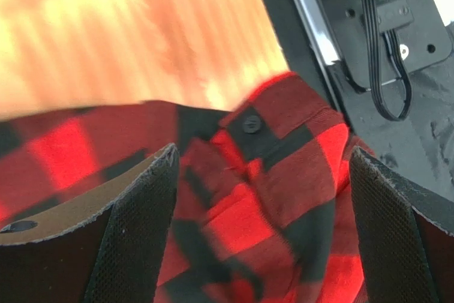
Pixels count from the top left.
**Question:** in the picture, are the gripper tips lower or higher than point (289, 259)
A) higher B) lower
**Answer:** A

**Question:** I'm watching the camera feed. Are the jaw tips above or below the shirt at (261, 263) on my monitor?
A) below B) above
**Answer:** B

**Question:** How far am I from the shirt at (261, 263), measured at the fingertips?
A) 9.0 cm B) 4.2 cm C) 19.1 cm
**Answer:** A

